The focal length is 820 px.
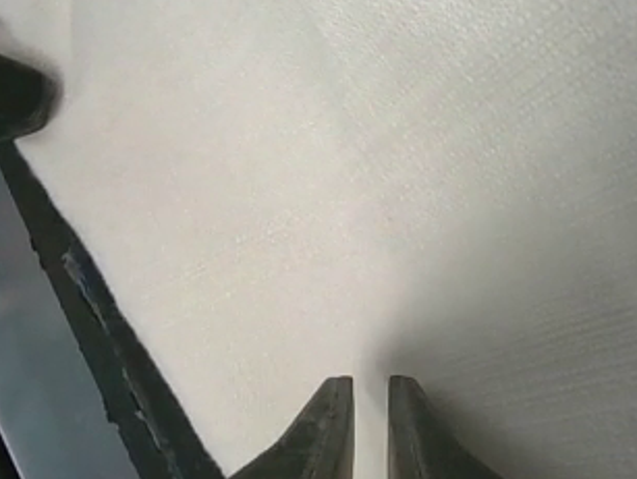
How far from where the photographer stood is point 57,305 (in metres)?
0.390

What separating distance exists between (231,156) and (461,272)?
0.217 feet

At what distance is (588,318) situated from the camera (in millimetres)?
109

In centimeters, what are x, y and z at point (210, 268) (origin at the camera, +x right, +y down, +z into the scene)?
(-2.6, 0.7, 20.1)

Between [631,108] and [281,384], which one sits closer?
[631,108]

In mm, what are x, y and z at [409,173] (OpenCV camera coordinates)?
(15, -10, 130)

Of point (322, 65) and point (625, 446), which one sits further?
point (322, 65)

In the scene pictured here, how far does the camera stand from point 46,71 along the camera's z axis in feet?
0.832

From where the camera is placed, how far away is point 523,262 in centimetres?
11.6

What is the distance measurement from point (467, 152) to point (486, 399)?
42 mm

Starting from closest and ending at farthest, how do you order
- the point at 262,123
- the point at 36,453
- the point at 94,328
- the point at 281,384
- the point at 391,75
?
the point at 391,75 < the point at 262,123 < the point at 281,384 < the point at 94,328 < the point at 36,453

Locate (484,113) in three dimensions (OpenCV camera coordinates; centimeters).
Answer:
(2.3, -1.7, 11.3)

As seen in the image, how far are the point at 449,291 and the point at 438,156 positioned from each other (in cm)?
2.2

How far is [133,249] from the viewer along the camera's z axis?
0.782ft

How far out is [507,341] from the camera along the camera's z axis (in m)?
0.123

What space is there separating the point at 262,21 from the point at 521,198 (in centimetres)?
6.3

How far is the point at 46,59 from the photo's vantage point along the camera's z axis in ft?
0.817

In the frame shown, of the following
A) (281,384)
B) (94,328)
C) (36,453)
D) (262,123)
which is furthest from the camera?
(36,453)

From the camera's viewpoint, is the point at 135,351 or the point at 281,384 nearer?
the point at 281,384

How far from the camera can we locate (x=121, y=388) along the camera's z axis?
34.3 cm

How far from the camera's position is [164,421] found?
1.021 feet

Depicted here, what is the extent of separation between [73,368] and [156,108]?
0.245 m

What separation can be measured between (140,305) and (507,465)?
145 mm
